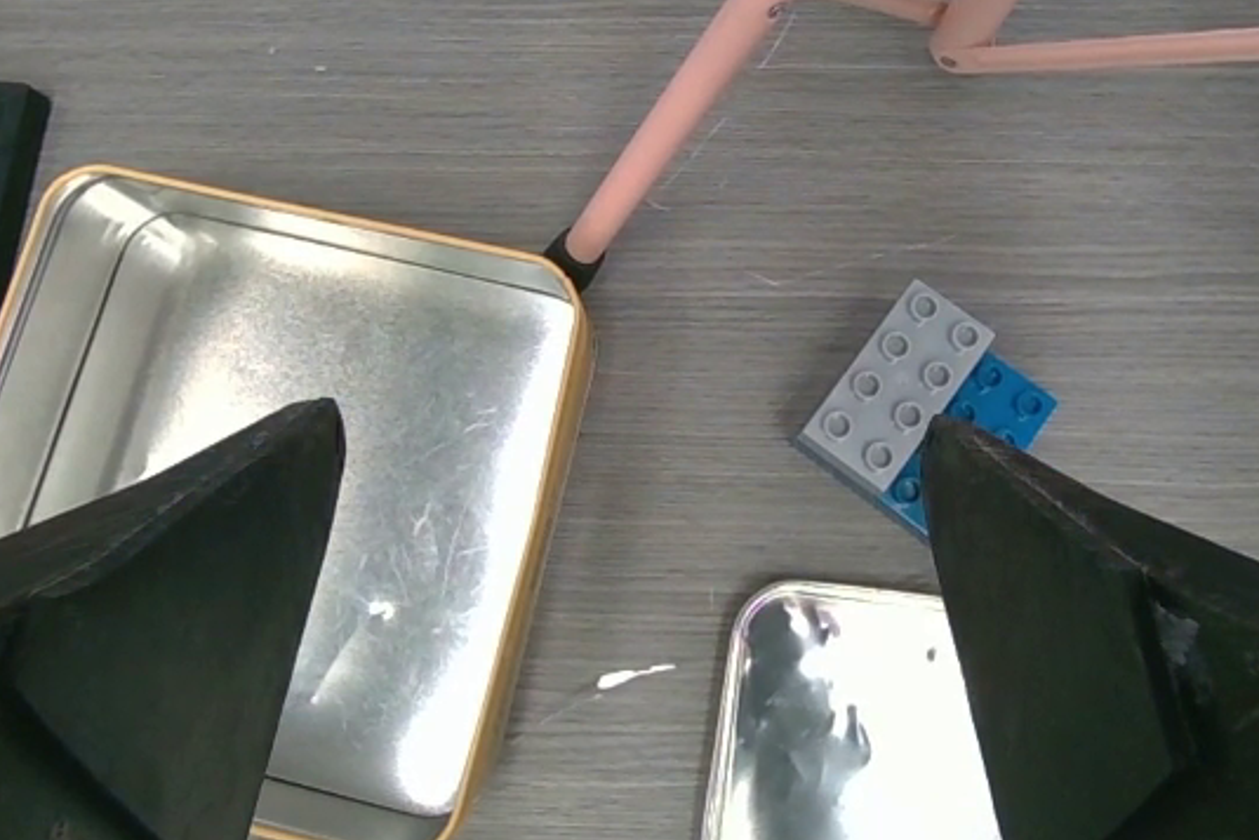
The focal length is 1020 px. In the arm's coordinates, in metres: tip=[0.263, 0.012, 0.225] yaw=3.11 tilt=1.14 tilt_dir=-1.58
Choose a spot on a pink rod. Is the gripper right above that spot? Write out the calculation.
Pink rod: pixel (737, 36)
Where the gripper would land: (661, 528)
Error right in the image ~ 0.022 m
Error up in the image ~ 0.109 m
Image right, in the arm's axes = (cos(yaw), sin(yaw)) = (cos(3.11), sin(3.11)) = (-1.000, 0.032)
Image up, in the arm's axes = (-sin(yaw), cos(yaw)) = (-0.032, -1.000)
Move = error right * image right + error up * image up = 0.022 * (-1.000, 0.032) + 0.109 * (-0.032, -1.000) = (-0.025, -0.108) m
Target = tip + move = (0.263, 0.012) + (-0.025, -0.108) = (0.238, -0.096) m
Length of the move = sqrt((-0.025)**2 + (-0.108)**2) = 0.111 m
Lined up (within 0.02 m)? 0.111 >= 0.02, so no
